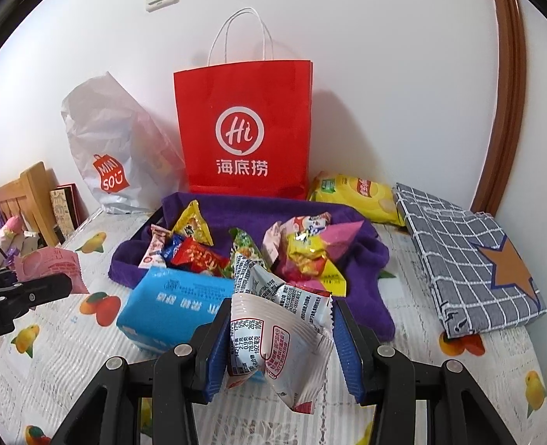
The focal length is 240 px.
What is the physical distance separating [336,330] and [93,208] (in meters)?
0.898

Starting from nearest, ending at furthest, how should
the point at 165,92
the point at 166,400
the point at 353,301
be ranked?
the point at 166,400 < the point at 353,301 < the point at 165,92

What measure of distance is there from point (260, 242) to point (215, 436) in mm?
275

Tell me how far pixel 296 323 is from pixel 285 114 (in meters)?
0.319

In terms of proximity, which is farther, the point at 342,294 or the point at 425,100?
the point at 425,100

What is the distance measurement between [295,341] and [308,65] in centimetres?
34.0

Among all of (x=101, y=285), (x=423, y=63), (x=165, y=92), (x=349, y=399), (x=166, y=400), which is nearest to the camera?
(x=166, y=400)

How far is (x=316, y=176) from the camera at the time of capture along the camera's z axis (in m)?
0.479

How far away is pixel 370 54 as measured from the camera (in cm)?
36.0

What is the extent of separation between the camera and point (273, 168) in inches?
15.38

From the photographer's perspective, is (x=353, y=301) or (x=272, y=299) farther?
(x=353, y=301)

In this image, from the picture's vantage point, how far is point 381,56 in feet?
1.169

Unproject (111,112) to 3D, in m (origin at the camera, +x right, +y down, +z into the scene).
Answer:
(-0.292, -0.204, 0.324)

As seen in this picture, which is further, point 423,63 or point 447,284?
point 423,63

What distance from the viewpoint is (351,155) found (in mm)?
479

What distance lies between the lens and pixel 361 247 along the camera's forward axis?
11.27 inches

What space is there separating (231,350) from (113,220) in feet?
1.631

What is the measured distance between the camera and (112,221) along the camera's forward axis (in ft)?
1.448

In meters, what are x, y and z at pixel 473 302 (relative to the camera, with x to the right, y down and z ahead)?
(0.262, 0.099, 0.219)

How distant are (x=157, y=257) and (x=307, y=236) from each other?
0.199 metres

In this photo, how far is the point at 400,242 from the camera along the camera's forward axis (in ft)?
1.199

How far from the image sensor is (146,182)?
412mm

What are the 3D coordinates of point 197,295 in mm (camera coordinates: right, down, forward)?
(-72, 68, 210)
